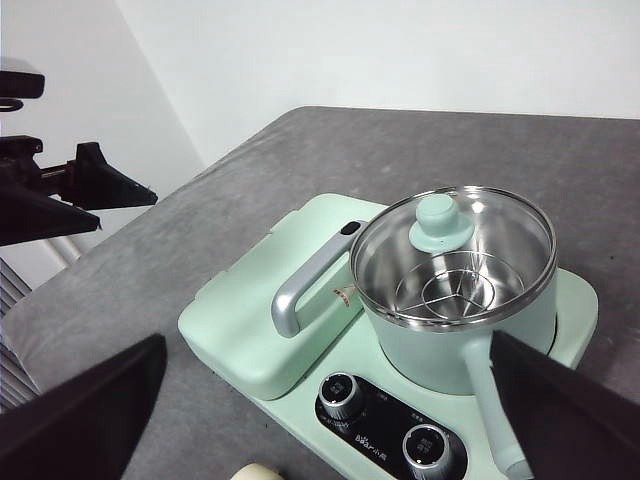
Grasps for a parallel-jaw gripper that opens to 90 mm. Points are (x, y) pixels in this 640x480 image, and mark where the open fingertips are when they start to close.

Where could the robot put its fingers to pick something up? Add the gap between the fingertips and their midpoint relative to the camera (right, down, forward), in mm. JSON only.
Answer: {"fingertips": [[326, 364], [364, 438]], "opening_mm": 81, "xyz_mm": [13, 135, 381]}

